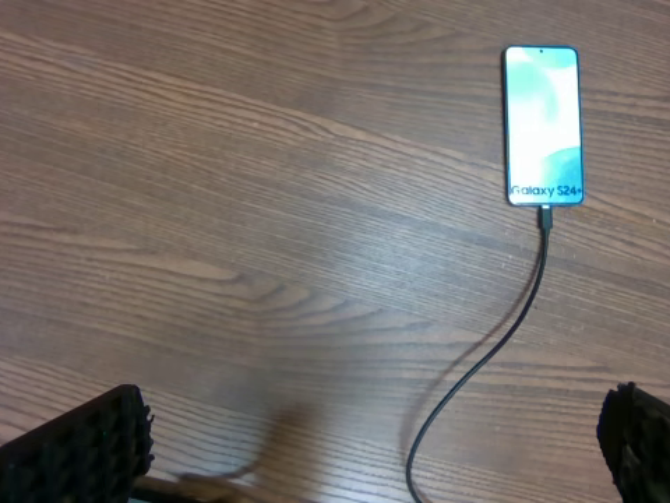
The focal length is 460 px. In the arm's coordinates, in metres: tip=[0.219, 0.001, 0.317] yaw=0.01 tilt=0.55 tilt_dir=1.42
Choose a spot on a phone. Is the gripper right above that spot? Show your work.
Phone: pixel (543, 123)
Spot straight below the gripper: (331, 317)
Gap right in the picture ≈ 0.201 m
Gap up in the picture ≈ 0.186 m
Picture right, in the arm's axes = (cos(yaw), sin(yaw)) = (cos(0.01), sin(0.01)) = (1.000, 0.010)
Picture up, in the arm's axes = (-sin(yaw), cos(yaw)) = (-0.010, 1.000)
Move = gap right · picture right + gap up · picture up = 0.201 · (1.000, 0.010) + 0.186 · (-0.010, 1.000) = (0.199, 0.188) m
Goal = tip + move = (0.219, 0.001) + (0.199, 0.188) = (0.418, 0.189) m
Distance to move = √(0.199² + 0.188²) = 0.274 m
Lined up (within 0.02 m)? 0.274 ≥ 0.02, so no
